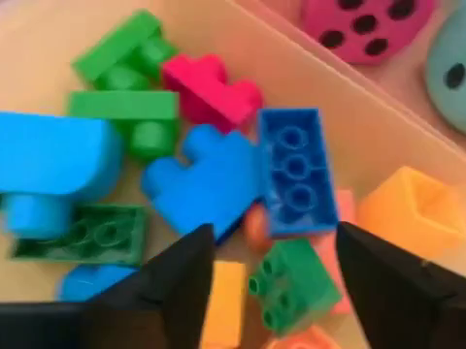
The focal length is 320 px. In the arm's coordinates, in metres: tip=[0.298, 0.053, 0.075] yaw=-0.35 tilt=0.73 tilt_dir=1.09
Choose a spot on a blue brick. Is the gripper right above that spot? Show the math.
Blue brick: pixel (295, 175)
Where the gripper would land: (245, 261)
Gap right in the image ≈ 0.020 m
Gap up in the image ≈ 0.037 m
Image right, in the arm's axes = (cos(yaw), sin(yaw)) = (cos(-0.35), sin(-0.35)) = (0.939, -0.343)
Image up, in the arm's axes = (-sin(yaw), cos(yaw)) = (0.343, 0.939)
Move = gap right · image right + gap up · image up = 0.020 · (0.939, -0.343) + 0.037 · (0.343, 0.939) = (0.031, 0.028) m
New position = tip + move = (0.298, 0.053) + (0.031, 0.028) = (0.329, 0.081) m
Length of the move = √(0.031² + 0.028²) = 0.042 m
Lined up (within 0.02 m)? 0.042 ≥ 0.02, so no
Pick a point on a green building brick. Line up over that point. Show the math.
Green building brick: pixel (293, 289)
Where the gripper would land: (245, 261)
Gap right in the image ≈ 0.016 m
Gap up in the image ≈ -0.018 m
Image right, in the arm's axes = (cos(yaw), sin(yaw)) = (cos(-0.35), sin(-0.35)) = (0.939, -0.343)
Image up, in the arm's axes = (-sin(yaw), cos(yaw)) = (0.343, 0.939)
Move = gap right · image right + gap up · image up = 0.016 · (0.939, -0.343) + (-0.018) · (0.343, 0.939) = (0.009, -0.022) m
New position = tip + move = (0.298, 0.053) + (0.009, -0.022) = (0.307, 0.031) m
Length of the move = √(0.009² + (-0.022)²) = 0.024 m
Lined up already (within 0.02 m)? 0.024 ≥ 0.02, so no
